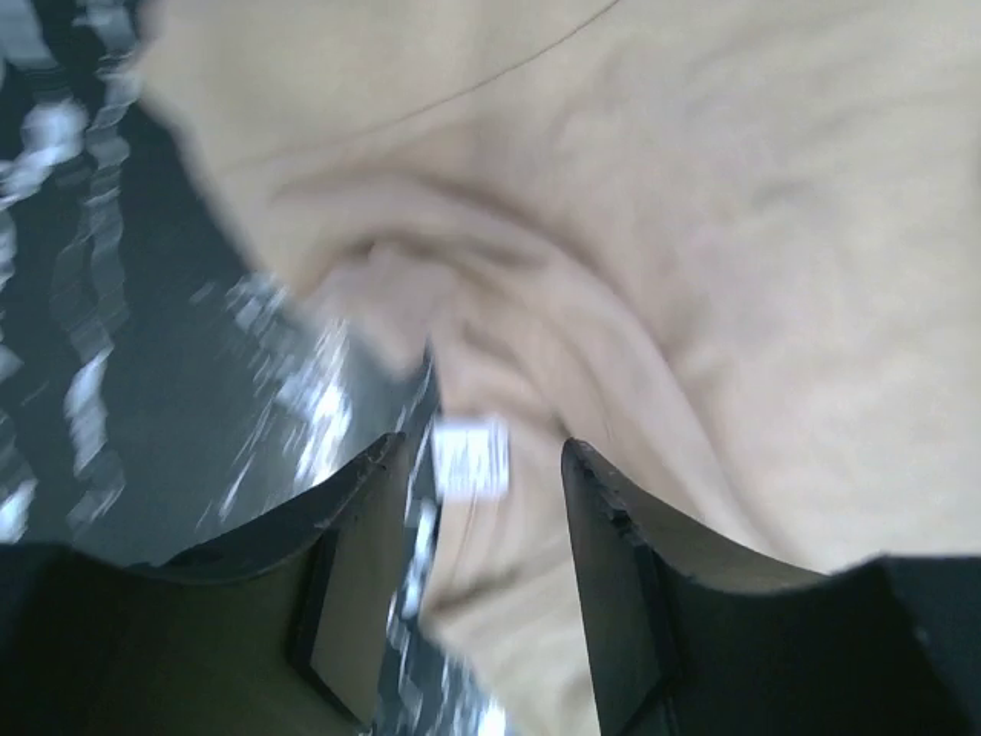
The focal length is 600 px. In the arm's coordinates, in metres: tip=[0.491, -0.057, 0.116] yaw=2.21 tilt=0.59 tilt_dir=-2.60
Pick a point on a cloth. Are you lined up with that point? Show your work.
Cloth: at (672, 229)
Going straight down, the gripper lands at: (472, 353)
Offset right in the picture: about 0.078 m
Offset up in the picture: about 0.051 m
Picture right, in the arm's axes = (cos(yaw), sin(yaw)) = (cos(2.21), sin(2.21)) = (-0.597, 0.803)
Picture up, in the arm's axes = (-sin(yaw), cos(yaw)) = (-0.803, -0.597)
Move = offset right * picture right + offset up * picture up = 0.078 * (-0.597, 0.803) + 0.051 * (-0.803, -0.597) = (-0.088, 0.032) m
New position = tip + move = (0.491, -0.057) + (-0.088, 0.032) = (0.403, -0.025) m
Length of the move = sqrt((-0.088)^2 + 0.032^2) = 0.094 m
Lined up (within 0.02 m)? 0.094 >= 0.02, so no
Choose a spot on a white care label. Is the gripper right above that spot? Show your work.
White care label: at (471, 466)
Going straight down, the gripper lands at: (472, 353)
Offset right in the picture: about 0.000 m
Offset up in the picture: about -0.050 m
Picture right, in the arm's axes = (cos(yaw), sin(yaw)) = (cos(2.21), sin(2.21)) = (-0.597, 0.803)
Picture up, in the arm's axes = (-sin(yaw), cos(yaw)) = (-0.803, -0.597)
Move = offset right * picture right + offset up * picture up = 0.000 * (-0.597, 0.803) + (-0.050) * (-0.803, -0.597) = (0.040, 0.030) m
New position = tip + move = (0.491, -0.057) + (0.040, 0.030) = (0.531, -0.027) m
Length of the move = sqrt(0.040^2 + 0.030^2) = 0.050 m
Lined up (within 0.02 m)? 0.050 >= 0.02, so no
